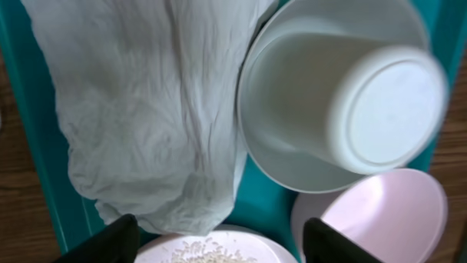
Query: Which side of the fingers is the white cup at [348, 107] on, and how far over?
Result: About 5.0cm to the right.
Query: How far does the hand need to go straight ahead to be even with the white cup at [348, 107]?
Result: It's 2.2cm.
